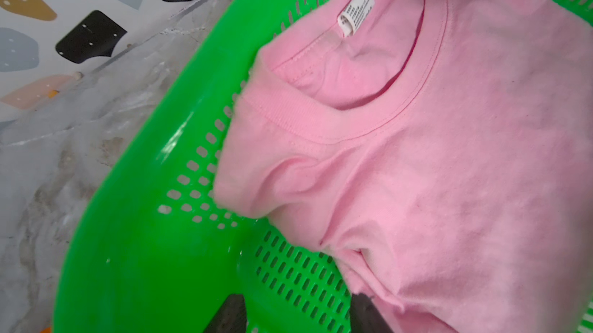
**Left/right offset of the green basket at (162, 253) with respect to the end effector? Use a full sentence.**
Measured sideways from the fingers, the position of the green basket at (162, 253) is 6.6 cm to the left.

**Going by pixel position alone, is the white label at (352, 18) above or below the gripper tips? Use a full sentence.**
The white label at (352, 18) appears above the gripper tips in the picture.

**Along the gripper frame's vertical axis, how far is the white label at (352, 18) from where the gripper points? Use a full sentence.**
From the hand camera's perspective, the white label at (352, 18) is offset from the gripper centerline by 9.8 cm up.

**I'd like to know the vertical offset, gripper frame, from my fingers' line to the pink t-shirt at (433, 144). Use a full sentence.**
In tool coordinates, the vertical delta from the gripper's pointing axis to the pink t-shirt at (433, 144) is 2.7 cm up.

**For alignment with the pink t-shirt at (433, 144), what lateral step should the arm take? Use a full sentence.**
To be in line with the pink t-shirt at (433, 144), the fingertips should slide 8.9 cm to the right.

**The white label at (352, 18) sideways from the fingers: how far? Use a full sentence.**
The left/right displacement of the white label at (352, 18) relative to the tool tip is 3.3 cm to the right.

